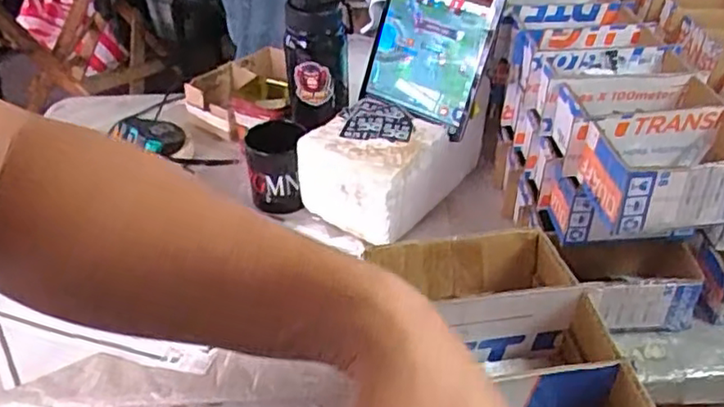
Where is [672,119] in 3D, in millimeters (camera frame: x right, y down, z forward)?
(310, -84, 619)

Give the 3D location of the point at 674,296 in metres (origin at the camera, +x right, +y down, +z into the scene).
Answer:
(0.323, 0.096, 0.652)

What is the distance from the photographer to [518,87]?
0.815 meters

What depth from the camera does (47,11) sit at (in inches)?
103.36

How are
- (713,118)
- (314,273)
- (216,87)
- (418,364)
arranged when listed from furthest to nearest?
(216,87) > (713,118) > (314,273) > (418,364)

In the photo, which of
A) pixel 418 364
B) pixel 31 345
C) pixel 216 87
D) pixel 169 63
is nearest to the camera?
pixel 418 364

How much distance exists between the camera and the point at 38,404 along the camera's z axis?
656mm

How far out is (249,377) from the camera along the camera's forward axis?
2.175ft

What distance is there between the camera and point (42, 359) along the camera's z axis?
73.1cm

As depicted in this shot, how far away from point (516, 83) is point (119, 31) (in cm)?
221.5

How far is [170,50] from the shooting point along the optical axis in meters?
2.512

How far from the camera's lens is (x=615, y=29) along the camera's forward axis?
2.579ft

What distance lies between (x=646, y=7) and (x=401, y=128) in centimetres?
40.2

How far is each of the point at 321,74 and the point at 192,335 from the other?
533 millimetres

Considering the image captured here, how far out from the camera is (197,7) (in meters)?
2.384

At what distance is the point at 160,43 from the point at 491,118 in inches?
78.73

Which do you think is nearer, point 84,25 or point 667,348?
point 667,348

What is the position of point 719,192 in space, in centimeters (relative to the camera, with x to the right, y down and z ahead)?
(32.4, -0.9, 56.2)

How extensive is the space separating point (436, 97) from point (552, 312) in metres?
0.436

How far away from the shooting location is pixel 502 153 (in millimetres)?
855

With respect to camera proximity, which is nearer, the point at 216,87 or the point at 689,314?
the point at 689,314

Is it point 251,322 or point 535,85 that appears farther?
point 535,85

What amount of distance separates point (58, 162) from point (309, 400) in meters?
0.403
